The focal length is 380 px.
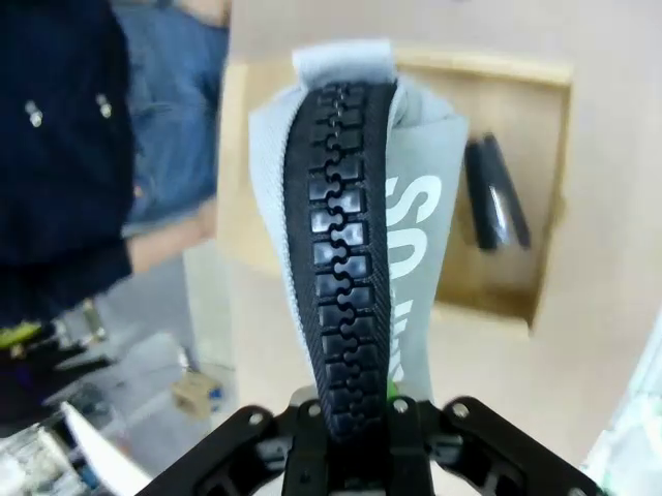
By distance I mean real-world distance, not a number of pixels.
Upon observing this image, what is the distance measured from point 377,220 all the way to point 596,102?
14.45 inches

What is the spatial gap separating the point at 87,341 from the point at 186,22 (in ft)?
10.01

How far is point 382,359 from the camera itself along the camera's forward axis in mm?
93

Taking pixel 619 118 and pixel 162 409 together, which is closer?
pixel 619 118

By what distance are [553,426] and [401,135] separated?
0.49 metres

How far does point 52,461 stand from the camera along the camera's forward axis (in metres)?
2.69

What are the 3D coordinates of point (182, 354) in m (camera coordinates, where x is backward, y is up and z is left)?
(-2.171, -0.635, 0.931)

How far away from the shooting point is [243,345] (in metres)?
0.61

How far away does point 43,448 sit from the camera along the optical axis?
2604mm

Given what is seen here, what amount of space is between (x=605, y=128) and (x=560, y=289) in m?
0.18

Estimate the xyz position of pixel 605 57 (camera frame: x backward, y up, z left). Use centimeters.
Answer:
(-27.5, 20.4, -28.5)

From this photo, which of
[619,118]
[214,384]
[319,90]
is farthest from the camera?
[214,384]

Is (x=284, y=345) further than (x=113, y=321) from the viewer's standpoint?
No

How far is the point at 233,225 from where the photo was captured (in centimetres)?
46.3

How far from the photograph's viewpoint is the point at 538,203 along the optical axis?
35.5cm

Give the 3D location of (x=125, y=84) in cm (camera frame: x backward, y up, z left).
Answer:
(-42.5, 23.3, 28.2)

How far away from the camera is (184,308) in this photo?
80.50 inches

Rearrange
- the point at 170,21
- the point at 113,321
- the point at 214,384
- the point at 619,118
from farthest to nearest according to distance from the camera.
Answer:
the point at 113,321, the point at 214,384, the point at 170,21, the point at 619,118

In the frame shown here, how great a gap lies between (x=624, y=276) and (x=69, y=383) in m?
3.41

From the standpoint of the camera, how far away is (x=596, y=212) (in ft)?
1.08

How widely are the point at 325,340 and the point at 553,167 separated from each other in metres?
0.36

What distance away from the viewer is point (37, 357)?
7.377 feet
